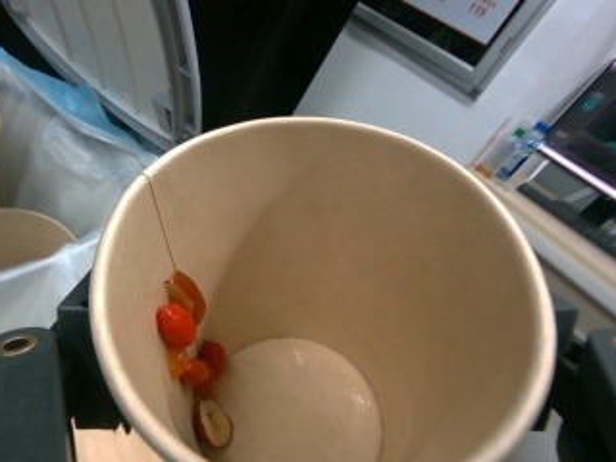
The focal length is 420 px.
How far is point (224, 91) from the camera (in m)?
1.287
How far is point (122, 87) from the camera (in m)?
0.249
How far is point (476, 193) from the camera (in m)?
0.084
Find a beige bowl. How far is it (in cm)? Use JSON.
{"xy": [353, 253], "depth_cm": 12.6}
